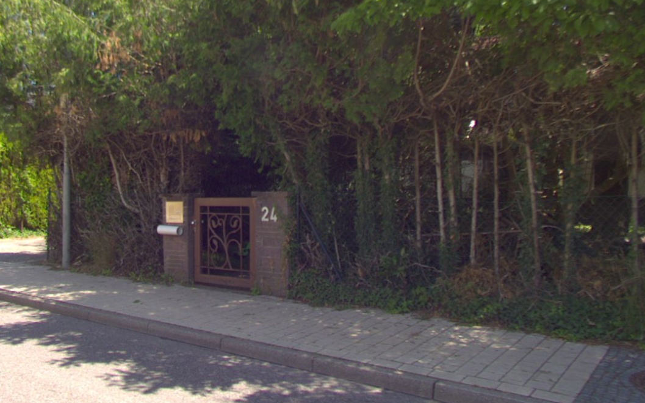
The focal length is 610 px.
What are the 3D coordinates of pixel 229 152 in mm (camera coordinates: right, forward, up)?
(-1565, 10072, 791)

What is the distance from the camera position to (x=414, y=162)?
724 cm

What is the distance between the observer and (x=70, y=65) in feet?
27.1

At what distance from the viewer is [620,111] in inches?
240

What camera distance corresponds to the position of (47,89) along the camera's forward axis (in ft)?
31.9

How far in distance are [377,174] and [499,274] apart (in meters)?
1.68

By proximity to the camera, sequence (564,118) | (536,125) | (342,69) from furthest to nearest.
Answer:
(342,69), (536,125), (564,118)

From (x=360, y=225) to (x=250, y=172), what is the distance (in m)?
5.30

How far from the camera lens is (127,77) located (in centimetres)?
812

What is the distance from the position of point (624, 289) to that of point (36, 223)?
49.7ft

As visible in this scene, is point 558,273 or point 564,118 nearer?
point 564,118

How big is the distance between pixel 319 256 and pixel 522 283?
2.21 m

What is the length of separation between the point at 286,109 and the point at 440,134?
1.71 metres

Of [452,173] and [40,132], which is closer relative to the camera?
[452,173]

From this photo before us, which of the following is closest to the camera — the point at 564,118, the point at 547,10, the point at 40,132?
the point at 547,10

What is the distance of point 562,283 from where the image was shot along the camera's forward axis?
614cm

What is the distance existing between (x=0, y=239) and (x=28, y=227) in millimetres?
884

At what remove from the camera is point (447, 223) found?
740 cm

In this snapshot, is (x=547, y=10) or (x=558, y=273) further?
(x=558, y=273)

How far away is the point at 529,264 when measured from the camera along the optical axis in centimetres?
651

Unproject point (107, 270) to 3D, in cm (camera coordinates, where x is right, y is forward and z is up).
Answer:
(-344, 940, -108)

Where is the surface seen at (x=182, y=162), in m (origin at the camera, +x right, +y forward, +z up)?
(-2.04, 8.72, 0.55)

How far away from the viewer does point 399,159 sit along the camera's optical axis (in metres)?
7.11
